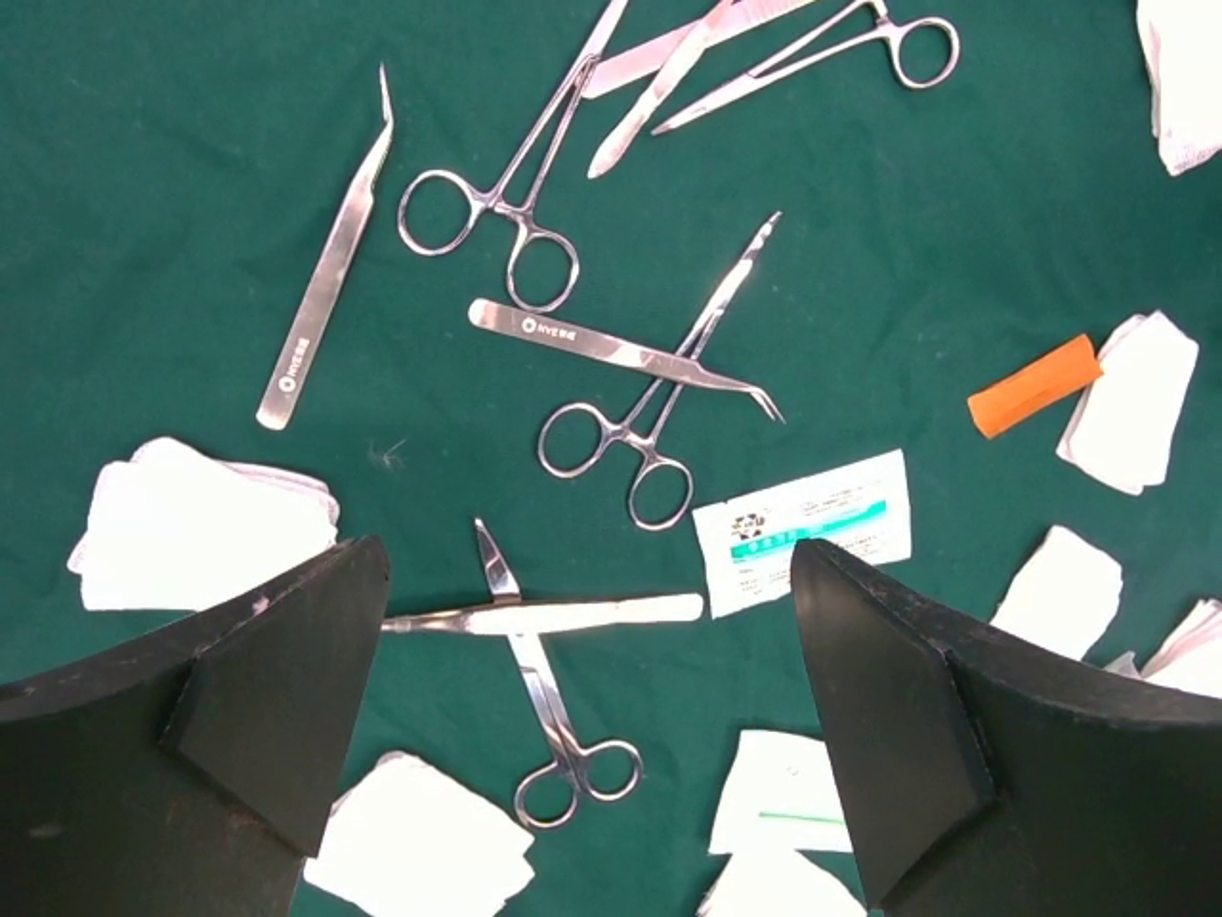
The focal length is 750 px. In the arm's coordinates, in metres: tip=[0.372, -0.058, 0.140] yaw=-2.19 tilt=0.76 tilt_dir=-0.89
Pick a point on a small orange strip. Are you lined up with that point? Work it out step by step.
Small orange strip: pixel (1062, 371)
Going straight down, the gripper lands at: (513, 459)
Offset right in the picture ≈ 0.236 m
Offset up in the picture ≈ 0.028 m
Picture right, in the arm's axes = (cos(yaw), sin(yaw)) = (cos(-2.19), sin(-2.19)) = (-0.580, -0.814)
Picture up, in the arm's axes = (-sin(yaw), cos(yaw)) = (0.814, -0.580)
Move = offset right * picture right + offset up * picture up = 0.236 * (-0.580, -0.814) + 0.028 * (0.814, -0.580) = (-0.114, -0.208) m
Target = tip + move = (0.372, -0.058) + (-0.114, -0.208) = (0.258, -0.266) m
Length of the move = sqrt((-0.114)^2 + (-0.208)^2) = 0.237 m
Lined up (within 0.02 m)? 0.237 >= 0.02, so no
